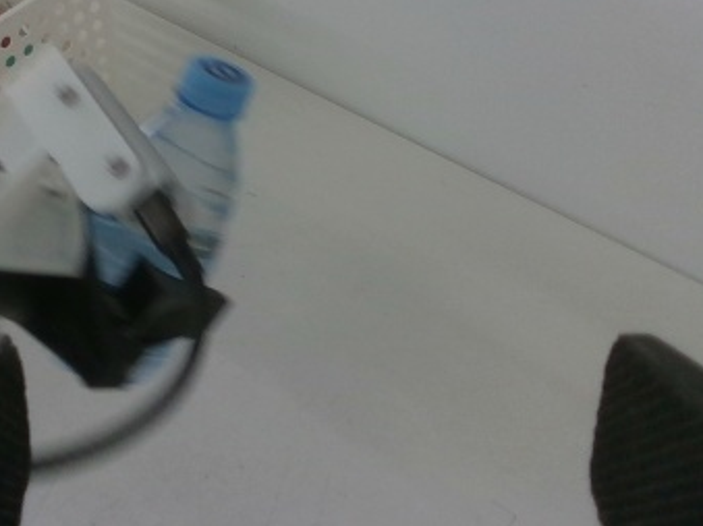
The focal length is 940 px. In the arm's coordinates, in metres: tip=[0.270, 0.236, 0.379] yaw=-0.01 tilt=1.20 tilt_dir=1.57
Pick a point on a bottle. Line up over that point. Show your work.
Bottle: at (193, 166)
Spot straight below the gripper: below the picture
Gap right in the picture ≈ -0.040 m
Gap up in the picture ≈ 0.236 m
Picture right, in the arm's axes = (cos(yaw), sin(yaw)) = (cos(-0.01), sin(-0.01)) = (1.000, -0.010)
Picture up, in the arm's axes = (-sin(yaw), cos(yaw)) = (0.010, 1.000)
Move = gap right * picture right + gap up * picture up = -0.040 * (1.000, -0.010) + 0.236 * (0.010, 1.000) = (-0.038, 0.236) m
Goal = tip + move = (0.270, 0.236) + (-0.038, 0.236) = (0.232, 0.472) m
Length of the move = sqrt((-0.038)^2 + 0.236^2) = 0.239 m
Lined up before moving (within 0.02 m)? 0.239 >= 0.02, so no
